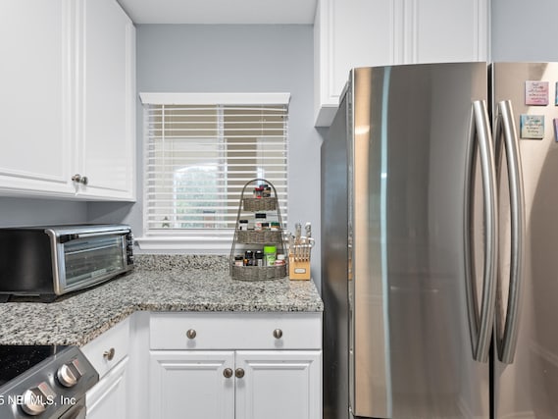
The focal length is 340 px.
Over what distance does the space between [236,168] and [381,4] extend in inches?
47.0

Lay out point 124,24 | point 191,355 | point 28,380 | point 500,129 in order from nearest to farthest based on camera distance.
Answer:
1. point 28,380
2. point 500,129
3. point 191,355
4. point 124,24

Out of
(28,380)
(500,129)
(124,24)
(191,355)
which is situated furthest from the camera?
(124,24)

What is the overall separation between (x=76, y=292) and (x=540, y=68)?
1.94 m

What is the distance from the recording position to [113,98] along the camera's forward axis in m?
1.85

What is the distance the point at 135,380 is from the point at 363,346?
96cm

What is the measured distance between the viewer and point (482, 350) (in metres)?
1.02

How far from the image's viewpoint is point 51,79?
4.53 ft

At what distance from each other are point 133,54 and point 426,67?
1773mm

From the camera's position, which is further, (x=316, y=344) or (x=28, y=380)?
(x=316, y=344)

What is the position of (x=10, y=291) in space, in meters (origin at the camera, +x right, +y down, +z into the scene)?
(-1.07, 0.33, 1.37)

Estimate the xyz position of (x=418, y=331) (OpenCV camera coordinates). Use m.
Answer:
(0.45, 0.39, 1.09)

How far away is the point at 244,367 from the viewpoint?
1442 millimetres

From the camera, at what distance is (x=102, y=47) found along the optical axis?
1737mm

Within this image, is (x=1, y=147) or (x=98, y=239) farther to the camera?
(x=98, y=239)

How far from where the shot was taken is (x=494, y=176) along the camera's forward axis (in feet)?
3.25

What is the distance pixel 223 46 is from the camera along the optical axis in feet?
7.07

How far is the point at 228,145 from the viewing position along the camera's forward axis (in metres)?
2.18

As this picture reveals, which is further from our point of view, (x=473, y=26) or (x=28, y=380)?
(x=473, y=26)

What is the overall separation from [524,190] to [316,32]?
1.43m

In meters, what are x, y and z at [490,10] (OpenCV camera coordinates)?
(1.06, -1.00, 1.70)

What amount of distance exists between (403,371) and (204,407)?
2.79 feet

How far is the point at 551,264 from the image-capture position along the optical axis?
1.01 metres
